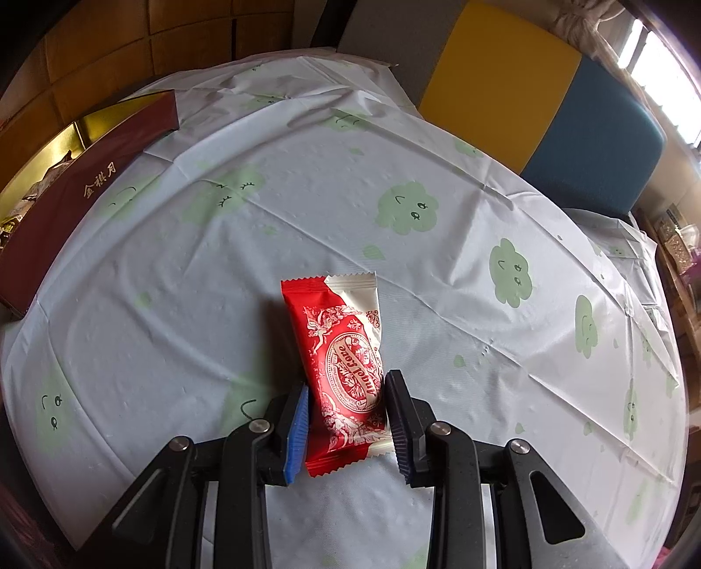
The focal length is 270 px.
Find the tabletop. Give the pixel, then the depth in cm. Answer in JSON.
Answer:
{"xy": [438, 306], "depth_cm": 15.3}

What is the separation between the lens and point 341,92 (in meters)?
0.286

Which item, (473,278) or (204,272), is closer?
(204,272)

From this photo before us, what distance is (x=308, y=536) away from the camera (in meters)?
0.086

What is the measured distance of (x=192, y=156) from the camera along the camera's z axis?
18.3cm

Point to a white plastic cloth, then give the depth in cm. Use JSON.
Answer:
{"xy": [306, 197], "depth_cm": 17.3}

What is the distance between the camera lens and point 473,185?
0.222 metres

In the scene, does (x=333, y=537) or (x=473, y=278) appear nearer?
(x=333, y=537)

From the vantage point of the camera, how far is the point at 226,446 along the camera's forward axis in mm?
65

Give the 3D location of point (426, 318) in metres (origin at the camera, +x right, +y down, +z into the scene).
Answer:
(0.044, 0.007, 0.148)

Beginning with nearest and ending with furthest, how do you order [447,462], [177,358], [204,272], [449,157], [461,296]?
1. [447,462]
2. [177,358]
3. [204,272]
4. [461,296]
5. [449,157]

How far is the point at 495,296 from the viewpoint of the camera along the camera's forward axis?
0.165m

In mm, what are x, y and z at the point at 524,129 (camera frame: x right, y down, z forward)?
(503, -507, 522)

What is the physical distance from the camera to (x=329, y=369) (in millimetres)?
108

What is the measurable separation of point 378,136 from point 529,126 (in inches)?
25.74

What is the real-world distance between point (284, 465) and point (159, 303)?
0.367 feet

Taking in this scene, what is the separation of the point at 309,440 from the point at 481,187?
0.844 ft

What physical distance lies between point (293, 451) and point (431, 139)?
0.314m

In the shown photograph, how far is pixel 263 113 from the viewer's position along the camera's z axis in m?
0.225
